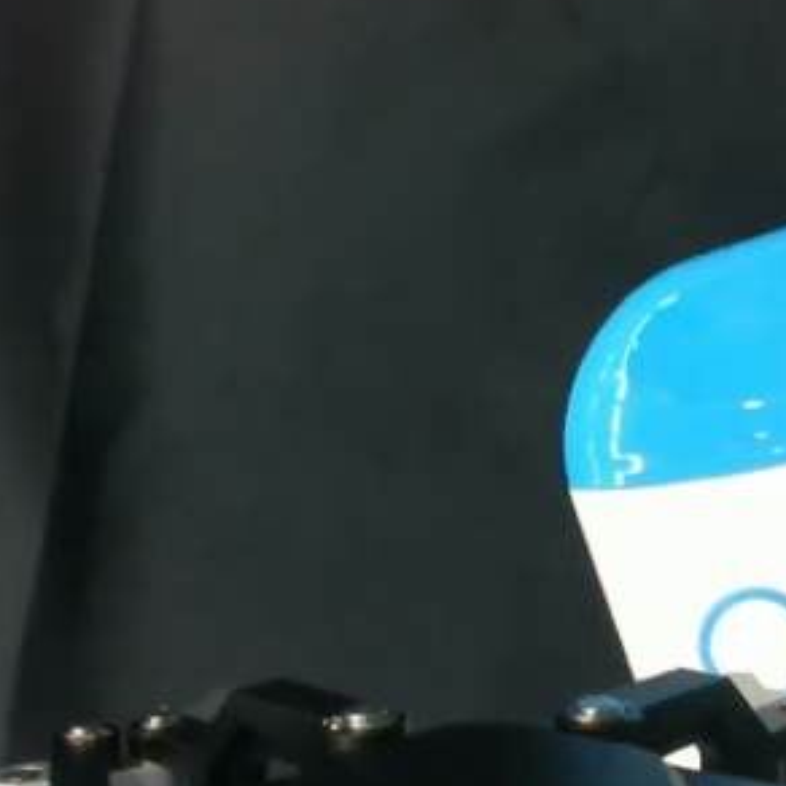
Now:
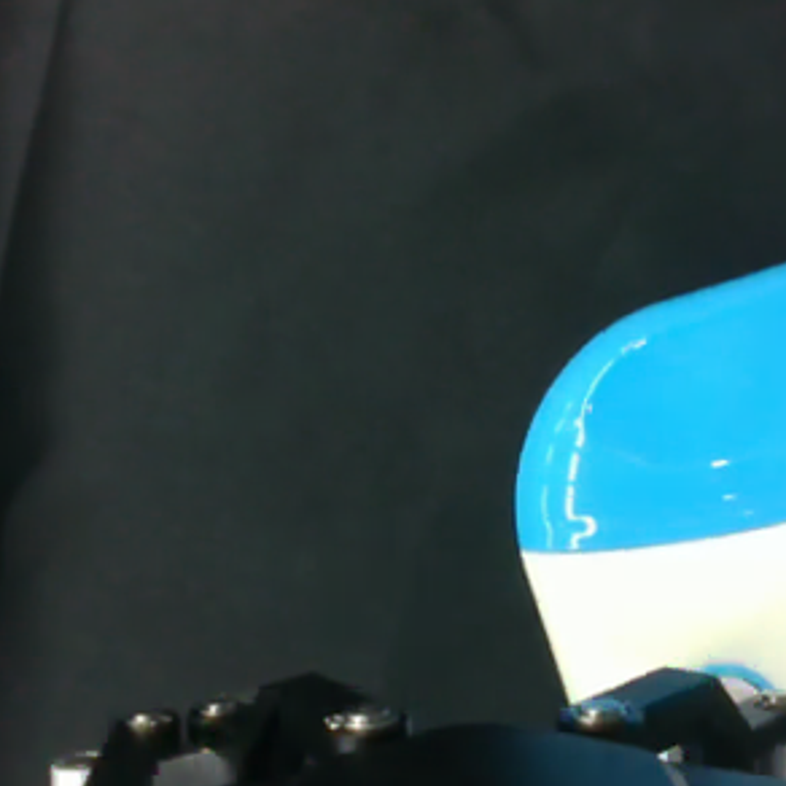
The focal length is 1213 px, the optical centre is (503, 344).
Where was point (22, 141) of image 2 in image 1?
[109, 119]
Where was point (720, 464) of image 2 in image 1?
[752, 404]
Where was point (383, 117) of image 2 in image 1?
[437, 90]
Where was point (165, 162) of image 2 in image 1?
[238, 136]
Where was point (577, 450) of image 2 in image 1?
[619, 399]
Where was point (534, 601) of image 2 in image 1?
[582, 536]
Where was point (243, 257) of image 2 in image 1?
[311, 222]
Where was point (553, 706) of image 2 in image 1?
[601, 631]
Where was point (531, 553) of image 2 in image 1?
[579, 490]
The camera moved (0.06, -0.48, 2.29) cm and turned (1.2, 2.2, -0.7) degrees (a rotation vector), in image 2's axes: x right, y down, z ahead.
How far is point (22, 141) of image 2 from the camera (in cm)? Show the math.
Match in image 1: (109, 119)
Lens distortion: small
With the camera's turn undone = (109, 119) rotated by (-1.2, -2.2, 0.7) degrees = (61, 137)
Parallax in x = 61 - 22 = 39 px
Pixels from centre = 61 - 503 = -442 px
Depth = (focal length × move right - pixels from centre × move ahead) / parallax = (1213 × 0.06 - (-442) × 2.29) / 39 = (72.78 - (-1012.18)) / 39 = 1084.96 / 39 = 27.8 cm
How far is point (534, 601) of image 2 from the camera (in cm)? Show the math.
Match in image 1: (582, 536)
Lens distortion: small
With the camera's turn undone = (582, 536) rotated by (-1.2, -2.2, 0.7) degrees = (533, 562)
Parallax in y = 562 - 601 = -39 px
Pixels from centre = 562 - 344 = 218 px
Depth = (focal length × move down - pixels from centre × move ahead) / parallax = (1213 × (-0.48) - 218 × 2.29) / (-39) = (-582.24 - 499.22) / (-39) = -1081.46 / (-39) = 27.7 cm
